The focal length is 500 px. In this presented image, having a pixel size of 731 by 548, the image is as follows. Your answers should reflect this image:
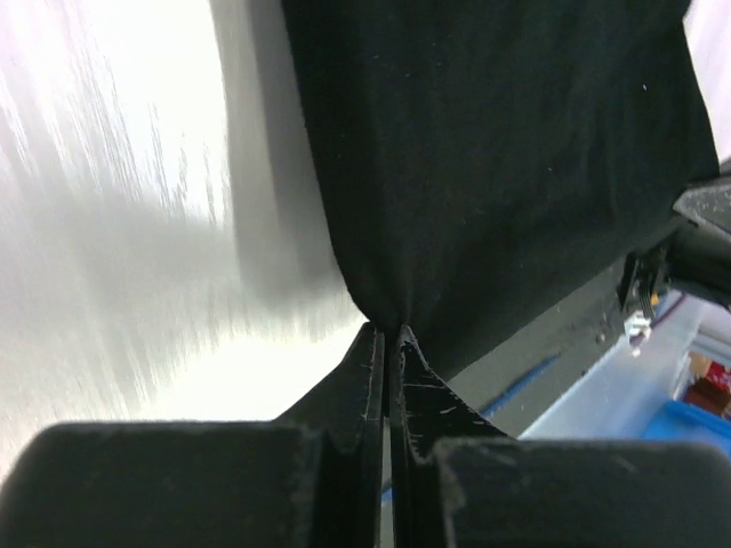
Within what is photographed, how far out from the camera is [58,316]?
0.117 meters

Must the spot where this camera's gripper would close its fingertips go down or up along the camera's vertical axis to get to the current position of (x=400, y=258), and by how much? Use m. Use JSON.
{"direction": "up", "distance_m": 0.024}

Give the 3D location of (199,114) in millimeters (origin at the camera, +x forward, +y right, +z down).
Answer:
(120, -40, -38)

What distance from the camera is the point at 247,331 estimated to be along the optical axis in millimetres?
157

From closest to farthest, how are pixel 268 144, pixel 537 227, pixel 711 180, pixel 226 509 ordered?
1. pixel 226 509
2. pixel 268 144
3. pixel 537 227
4. pixel 711 180

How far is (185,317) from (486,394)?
0.664 ft

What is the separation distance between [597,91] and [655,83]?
0.054 meters

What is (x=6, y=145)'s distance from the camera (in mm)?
98

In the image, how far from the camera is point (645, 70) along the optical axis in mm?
257

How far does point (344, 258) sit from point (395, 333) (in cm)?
2.9

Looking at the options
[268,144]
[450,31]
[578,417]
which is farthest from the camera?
[578,417]

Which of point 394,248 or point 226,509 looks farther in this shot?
point 394,248

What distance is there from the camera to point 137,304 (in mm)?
129

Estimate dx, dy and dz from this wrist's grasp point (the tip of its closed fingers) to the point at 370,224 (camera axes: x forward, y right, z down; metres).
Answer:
(-0.004, -0.004, -0.034)

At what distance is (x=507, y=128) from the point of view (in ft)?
0.633

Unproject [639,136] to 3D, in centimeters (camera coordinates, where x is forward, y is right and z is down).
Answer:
(25.7, 14.7, -7.4)

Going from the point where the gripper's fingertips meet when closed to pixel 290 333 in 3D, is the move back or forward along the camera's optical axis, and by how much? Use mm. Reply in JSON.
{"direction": "forward", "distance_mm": 21}

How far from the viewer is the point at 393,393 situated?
9.4 cm

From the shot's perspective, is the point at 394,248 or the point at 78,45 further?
the point at 394,248

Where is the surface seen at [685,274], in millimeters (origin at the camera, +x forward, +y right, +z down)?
(414, 278, 1)

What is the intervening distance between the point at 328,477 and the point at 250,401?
0.451ft

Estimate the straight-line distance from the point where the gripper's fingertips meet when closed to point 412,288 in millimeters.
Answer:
23

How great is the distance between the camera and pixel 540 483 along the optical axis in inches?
1.22

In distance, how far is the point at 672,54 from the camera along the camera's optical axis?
0.268 meters

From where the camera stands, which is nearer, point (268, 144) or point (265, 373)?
point (268, 144)

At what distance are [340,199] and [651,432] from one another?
814mm

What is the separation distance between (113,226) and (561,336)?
30.5 centimetres
